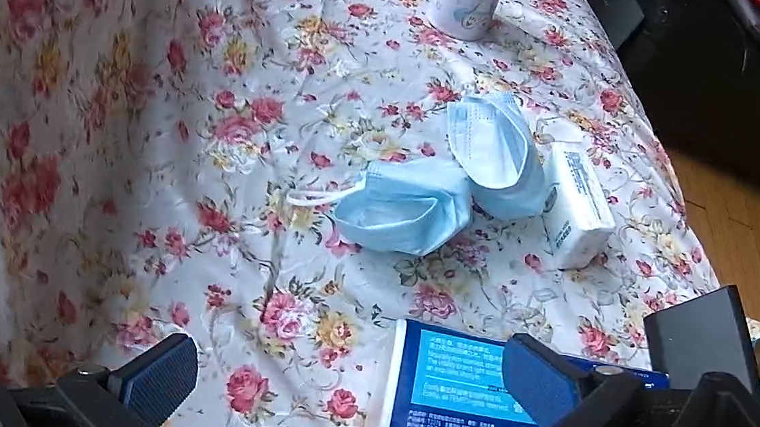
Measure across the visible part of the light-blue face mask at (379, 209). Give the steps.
Physical size ≈ 5.0 cm
Opposite edges: (375, 162), (383, 251)
Size in the image = √((383 − 375)² + (251 − 162)²) = 89 px
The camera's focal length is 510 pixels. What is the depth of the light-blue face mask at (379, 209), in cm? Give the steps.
Distance from the camera = focal length × physical size ÷ size in the image = 510 × 5.0 ÷ 89 = 28.7 cm
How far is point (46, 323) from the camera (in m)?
0.23
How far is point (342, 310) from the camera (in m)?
0.28
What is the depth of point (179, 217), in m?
0.29
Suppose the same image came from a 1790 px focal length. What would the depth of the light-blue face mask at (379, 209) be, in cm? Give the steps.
Distance from the camera = focal length × physical size ÷ size in the image = 1790 × 5.0 ÷ 89 = 100.6 cm
